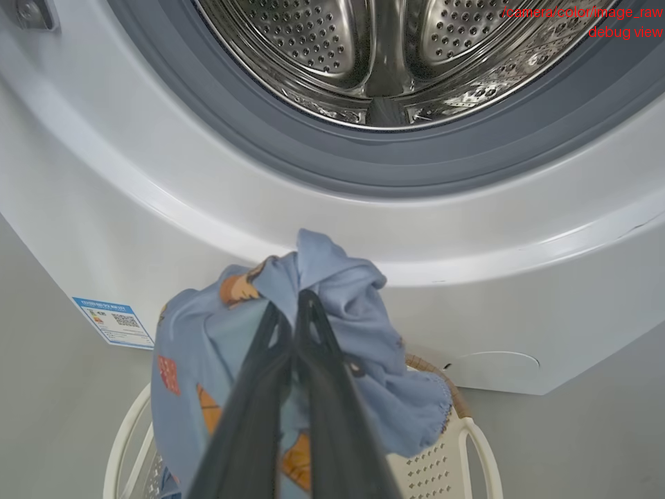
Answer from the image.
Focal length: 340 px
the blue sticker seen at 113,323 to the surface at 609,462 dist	59 cm
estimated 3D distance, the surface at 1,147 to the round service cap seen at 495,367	48 cm
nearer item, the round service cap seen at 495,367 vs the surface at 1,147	the surface at 1,147
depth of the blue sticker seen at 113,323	36 cm
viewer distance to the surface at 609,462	41 cm
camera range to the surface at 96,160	20 cm
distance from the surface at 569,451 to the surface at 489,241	33 cm
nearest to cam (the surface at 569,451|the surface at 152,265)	the surface at 152,265
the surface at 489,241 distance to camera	26 cm
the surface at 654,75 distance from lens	17 cm
